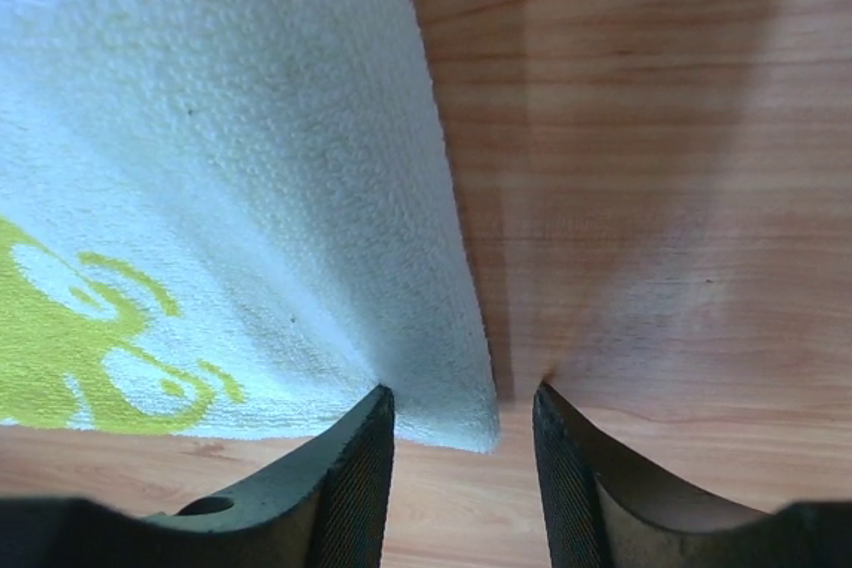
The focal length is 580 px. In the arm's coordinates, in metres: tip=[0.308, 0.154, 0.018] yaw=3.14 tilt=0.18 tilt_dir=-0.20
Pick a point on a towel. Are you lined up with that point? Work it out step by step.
Towel: pixel (232, 256)
Where the gripper would land: (465, 400)
Error right in the picture ≈ -0.046 m
Error up in the picture ≈ 0.048 m
Picture right, in the arm's axes = (cos(yaw), sin(yaw)) = (cos(3.14), sin(3.14)) = (-1.000, 0.002)
Picture up, in the arm's axes = (-sin(yaw), cos(yaw)) = (-0.002, -1.000)
Move = error right × picture right + error up × picture up = -0.046 × (-1.000, 0.002) + 0.048 × (-0.002, -1.000) = (0.046, -0.048) m
Target = tip + move = (0.308, 0.154) + (0.046, -0.048) = (0.354, 0.106) m
Length of the move = √(0.046² + (-0.048)²) = 0.066 m
Lined up (within 0.02 m)? 0.066 ≥ 0.02, so no
